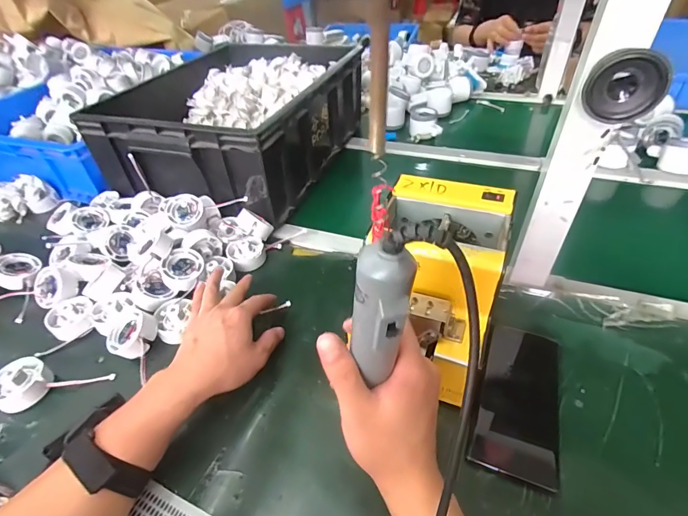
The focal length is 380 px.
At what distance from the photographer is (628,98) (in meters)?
0.305

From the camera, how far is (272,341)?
0.409 metres

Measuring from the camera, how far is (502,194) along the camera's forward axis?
393mm

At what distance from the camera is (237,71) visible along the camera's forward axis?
80.7 centimetres

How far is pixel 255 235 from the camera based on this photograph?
56.3cm

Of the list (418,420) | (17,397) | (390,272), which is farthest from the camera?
(17,397)

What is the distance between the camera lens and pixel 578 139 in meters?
0.360

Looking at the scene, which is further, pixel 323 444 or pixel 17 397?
pixel 17 397

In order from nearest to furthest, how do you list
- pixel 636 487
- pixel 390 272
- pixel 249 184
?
pixel 390 272
pixel 636 487
pixel 249 184

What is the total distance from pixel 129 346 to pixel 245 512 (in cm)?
22.7

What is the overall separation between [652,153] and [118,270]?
0.908 m

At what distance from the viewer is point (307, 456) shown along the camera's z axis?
0.348 metres

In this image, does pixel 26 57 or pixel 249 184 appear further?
pixel 26 57

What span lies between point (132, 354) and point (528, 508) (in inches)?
16.45

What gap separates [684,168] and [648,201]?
7.4 centimetres

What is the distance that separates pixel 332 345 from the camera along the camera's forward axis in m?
0.254

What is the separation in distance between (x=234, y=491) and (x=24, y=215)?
693mm

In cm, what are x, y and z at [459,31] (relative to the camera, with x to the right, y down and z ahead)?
(44.2, -86.8, 148.3)

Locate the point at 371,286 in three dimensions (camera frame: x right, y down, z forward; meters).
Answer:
(0.015, 0.016, 0.210)

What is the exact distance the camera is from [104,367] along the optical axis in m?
0.463

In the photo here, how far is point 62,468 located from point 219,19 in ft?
6.045

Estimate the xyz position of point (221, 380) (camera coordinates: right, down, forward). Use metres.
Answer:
(-0.114, 0.114, 0.353)

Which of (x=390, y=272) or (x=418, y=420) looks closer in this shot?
(x=390, y=272)
